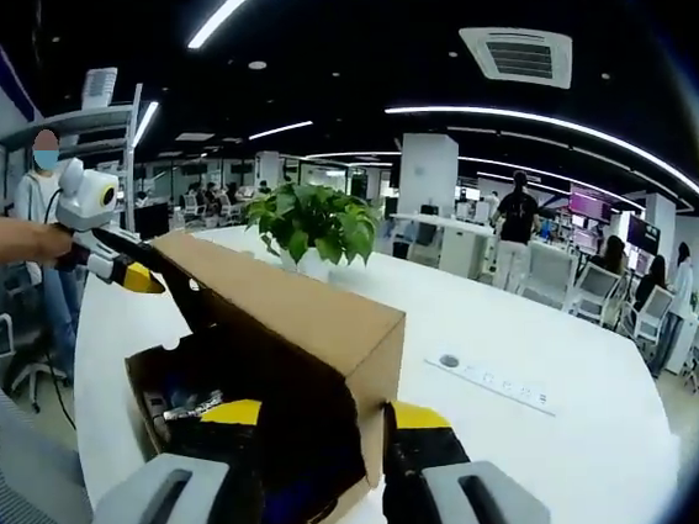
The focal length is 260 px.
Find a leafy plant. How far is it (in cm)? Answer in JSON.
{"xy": [303, 216], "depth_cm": 63.0}
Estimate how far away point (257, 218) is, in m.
0.69
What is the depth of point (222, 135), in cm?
507.8
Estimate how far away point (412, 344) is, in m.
0.50
